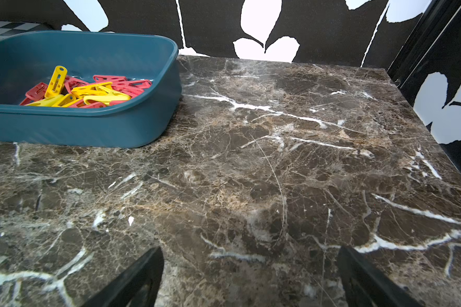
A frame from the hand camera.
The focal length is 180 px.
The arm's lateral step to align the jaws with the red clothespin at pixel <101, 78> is 24.9 centimetres left.
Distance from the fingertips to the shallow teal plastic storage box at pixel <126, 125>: 17.8 centimetres.
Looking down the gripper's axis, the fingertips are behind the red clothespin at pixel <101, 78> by 25.5 centimetres.
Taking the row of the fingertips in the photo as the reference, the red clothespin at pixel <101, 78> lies above it.
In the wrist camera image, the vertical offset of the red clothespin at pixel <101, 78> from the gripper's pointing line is 6.4 centimetres up.
